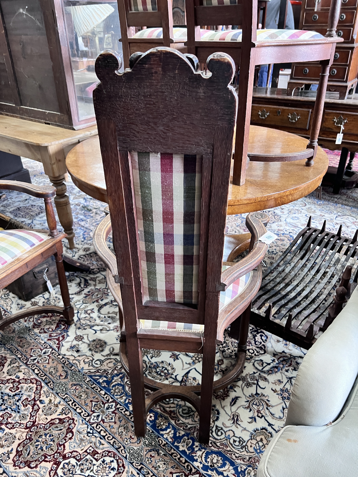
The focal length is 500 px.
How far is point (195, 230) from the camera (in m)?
1.46
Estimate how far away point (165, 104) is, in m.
1.24
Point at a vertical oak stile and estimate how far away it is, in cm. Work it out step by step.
Pixel: (213, 271)
Endpoints: (204, 441), (223, 126)
Size in the image = √((223 - 204)² + (441 - 126)²) = 316 px
True size ≈ 91.4 cm
Distance from the camera = focal length × true size / size in the image = 500 × 91.4 / 316 = 144.6 cm
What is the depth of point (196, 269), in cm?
153.3
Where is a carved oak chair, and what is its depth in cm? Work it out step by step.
Pixel: (171, 218)
Endpoints: (162, 46), (202, 442)
Size in the image = √((202 - 162)² + (442 - 46)²) = 398 px
True size ≈ 113.0 cm
Distance from the camera = focal length × true size / size in the image = 500 × 113.0 / 398 = 142.0 cm
